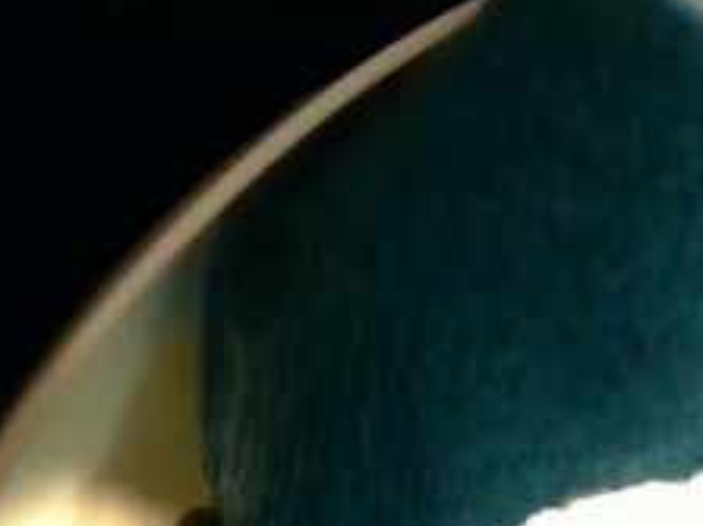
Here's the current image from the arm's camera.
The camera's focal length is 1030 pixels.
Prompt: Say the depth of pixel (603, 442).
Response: Close to 8.4 centimeters.

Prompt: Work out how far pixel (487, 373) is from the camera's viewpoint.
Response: Somewhere near 8.2 centimeters.

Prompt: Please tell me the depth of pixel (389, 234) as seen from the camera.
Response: 8.3 centimeters or so.

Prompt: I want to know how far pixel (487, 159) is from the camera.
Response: Pixel (487, 159) sits about 8.6 centimeters away.

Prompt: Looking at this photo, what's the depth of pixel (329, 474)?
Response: I'd say 7.8 centimeters.

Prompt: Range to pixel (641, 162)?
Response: The camera is 8.7 centimeters from pixel (641, 162).

